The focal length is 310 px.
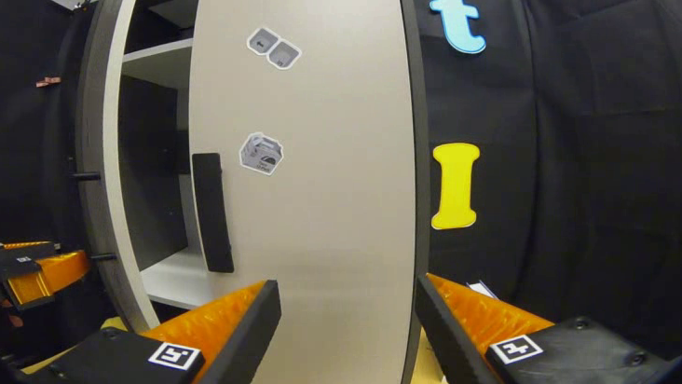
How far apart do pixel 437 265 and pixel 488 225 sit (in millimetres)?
249

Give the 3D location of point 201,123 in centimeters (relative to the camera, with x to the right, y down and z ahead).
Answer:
(-15.1, -7.9, 28.8)

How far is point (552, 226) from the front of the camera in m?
0.898

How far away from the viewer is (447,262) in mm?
1023

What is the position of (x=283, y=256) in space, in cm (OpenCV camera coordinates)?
(-6.3, 8.4, 32.4)

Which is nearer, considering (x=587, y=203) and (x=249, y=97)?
(x=249, y=97)

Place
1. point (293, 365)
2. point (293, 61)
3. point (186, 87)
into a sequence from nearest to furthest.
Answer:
point (293, 61)
point (293, 365)
point (186, 87)

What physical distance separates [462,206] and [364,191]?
78.1 centimetres

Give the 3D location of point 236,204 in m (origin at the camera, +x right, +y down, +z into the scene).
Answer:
(-0.112, 0.018, 0.307)

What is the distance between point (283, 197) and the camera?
311 millimetres

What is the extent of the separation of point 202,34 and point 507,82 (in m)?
1.017

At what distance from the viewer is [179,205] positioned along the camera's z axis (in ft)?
2.207

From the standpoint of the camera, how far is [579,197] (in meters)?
0.774

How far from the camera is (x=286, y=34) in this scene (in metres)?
0.279

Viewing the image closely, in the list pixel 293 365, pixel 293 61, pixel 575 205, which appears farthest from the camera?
pixel 575 205

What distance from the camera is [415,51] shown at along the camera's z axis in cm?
29.4

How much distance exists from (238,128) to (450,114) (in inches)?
32.02

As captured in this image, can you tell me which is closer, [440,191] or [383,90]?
[383,90]

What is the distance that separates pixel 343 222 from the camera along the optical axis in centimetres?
32.1

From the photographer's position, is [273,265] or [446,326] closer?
[446,326]

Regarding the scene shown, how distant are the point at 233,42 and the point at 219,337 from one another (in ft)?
1.039

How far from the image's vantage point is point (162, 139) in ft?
1.937

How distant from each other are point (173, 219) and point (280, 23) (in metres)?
0.576
